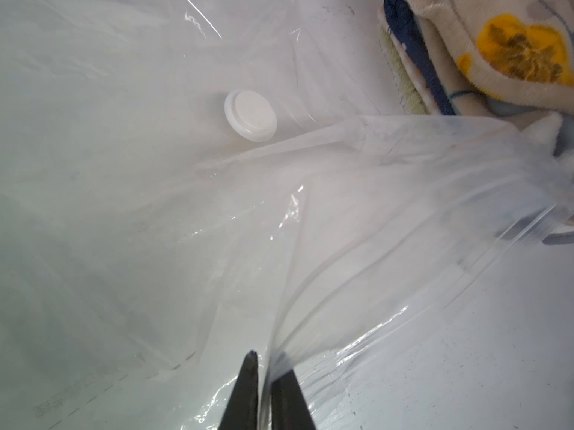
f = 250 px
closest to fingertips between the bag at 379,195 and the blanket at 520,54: the bag
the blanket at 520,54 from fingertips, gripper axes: 0.286 m to the right, 0.118 m up, 0.274 m forward
